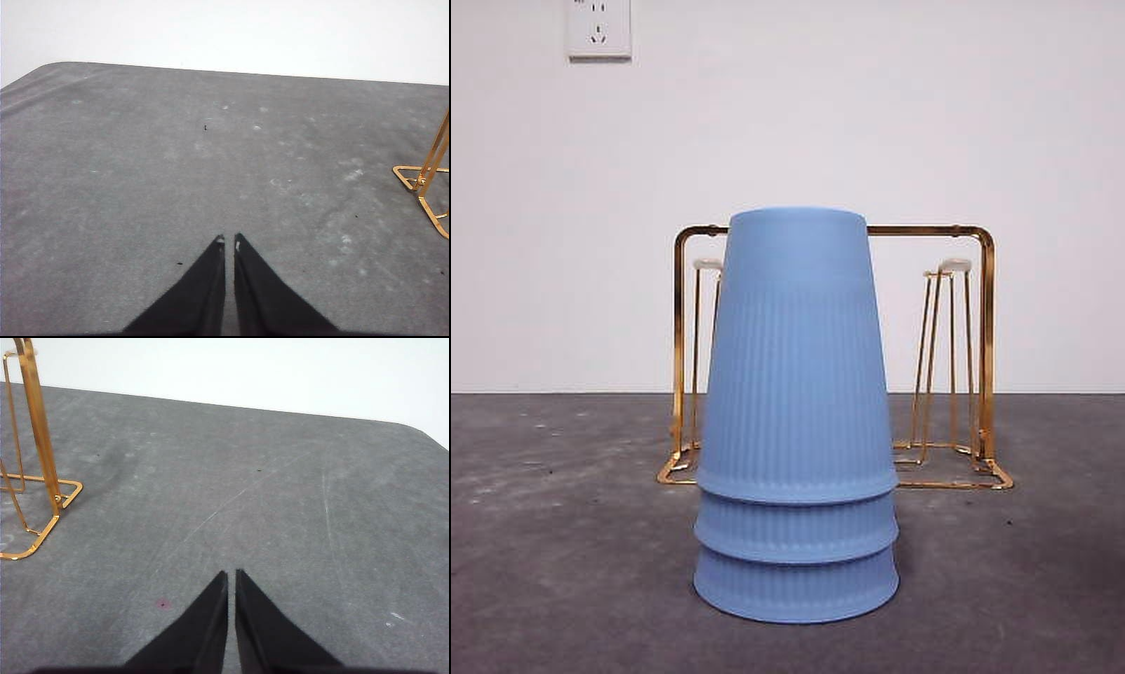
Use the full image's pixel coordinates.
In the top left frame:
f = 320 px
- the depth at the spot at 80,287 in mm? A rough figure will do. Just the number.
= 235
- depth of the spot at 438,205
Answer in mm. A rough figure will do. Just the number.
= 348
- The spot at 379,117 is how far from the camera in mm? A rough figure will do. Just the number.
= 539
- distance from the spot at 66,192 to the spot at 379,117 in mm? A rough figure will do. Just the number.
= 483
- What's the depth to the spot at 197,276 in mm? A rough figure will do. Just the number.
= 91
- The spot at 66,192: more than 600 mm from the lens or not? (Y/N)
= N
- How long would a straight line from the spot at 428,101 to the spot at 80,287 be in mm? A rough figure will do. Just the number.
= 665
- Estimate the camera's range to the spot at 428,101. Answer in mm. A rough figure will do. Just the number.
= 623
